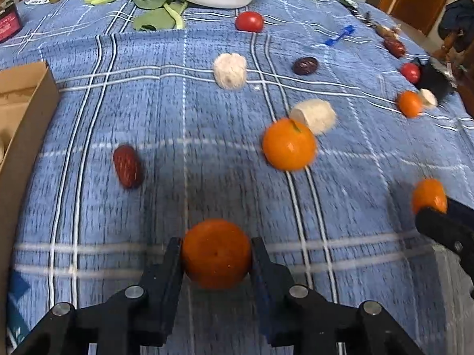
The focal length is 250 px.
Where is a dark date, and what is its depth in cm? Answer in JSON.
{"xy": [305, 66], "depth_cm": 21.2}
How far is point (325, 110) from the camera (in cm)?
16.7
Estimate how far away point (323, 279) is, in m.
0.13
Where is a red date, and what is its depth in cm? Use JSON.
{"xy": [127, 161], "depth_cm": 14.0}
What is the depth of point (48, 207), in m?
0.13
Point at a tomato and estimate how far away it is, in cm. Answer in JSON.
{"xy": [249, 21], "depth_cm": 23.4}
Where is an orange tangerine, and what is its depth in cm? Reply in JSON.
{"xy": [217, 251], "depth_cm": 10.0}
